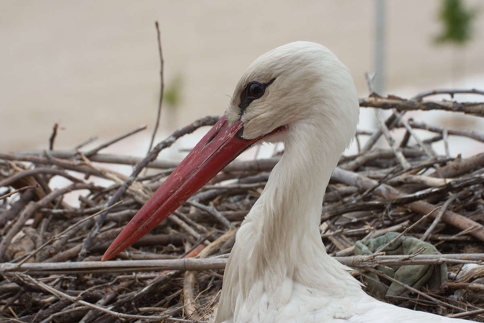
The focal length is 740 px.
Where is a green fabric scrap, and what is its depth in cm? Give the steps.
Pixel: (402, 271)
Endpoints: (355, 251), (445, 278)
Size in pixels = √((445 − 355)² + (278 − 251)²) = 94 px
Actual size ≈ 7.9 cm
Distance = focal length × actual size ÷ size in pixels = 740 × 7.9 ÷ 94 = 62.2 cm
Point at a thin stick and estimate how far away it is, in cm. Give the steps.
Pixel: (160, 87)
Endpoints: (148, 152), (157, 21)
Size in pixels = √((157 − 148)² + (152 − 21)²) = 131 px
Actual size ≈ 13.8 cm
Distance = focal length × actual size ÷ size in pixels = 740 × 13.8 ÷ 131 = 78.0 cm
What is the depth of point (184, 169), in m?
0.57
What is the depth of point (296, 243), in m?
0.55
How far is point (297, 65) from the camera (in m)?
0.54
